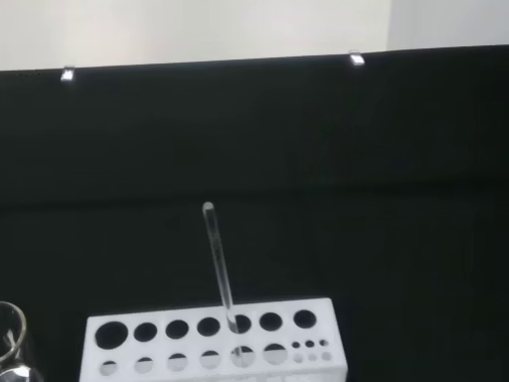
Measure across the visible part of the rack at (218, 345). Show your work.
True size ~ 22.8 cm
Edge pixels: (83, 344), (342, 344)
Size in the image = 342 - 83 = 259 px
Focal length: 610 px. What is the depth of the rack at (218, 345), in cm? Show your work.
Depth = focal length * true size / size in the image = 610 * 22.8 / 259 = 53.7 cm
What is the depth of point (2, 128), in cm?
92.8
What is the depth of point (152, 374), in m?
0.525
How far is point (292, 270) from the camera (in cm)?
71.8
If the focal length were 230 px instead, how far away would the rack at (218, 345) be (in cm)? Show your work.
Depth = focal length * true size / size in the image = 230 * 22.8 / 259 = 20.2 cm
